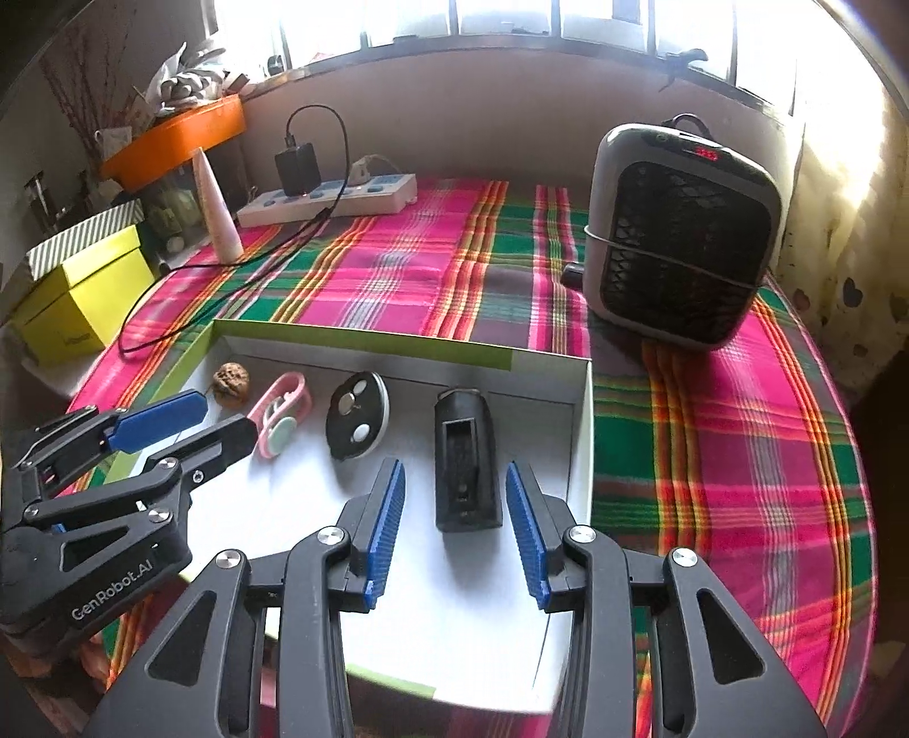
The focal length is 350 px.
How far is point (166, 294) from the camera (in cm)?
31.4
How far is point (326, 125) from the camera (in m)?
0.42
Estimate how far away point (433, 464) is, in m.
0.16
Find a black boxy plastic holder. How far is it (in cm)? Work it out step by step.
Position in the image: (466, 463)
Edges: (435, 462), (495, 457)
Span in pixels = √((495 − 435)² + (462 − 457)²) = 60 px
Physical span ≈ 2.6 cm
Distance from the camera = focal length × physical span ÷ span in pixels = 350 × 2.6 ÷ 60 = 15.2 cm
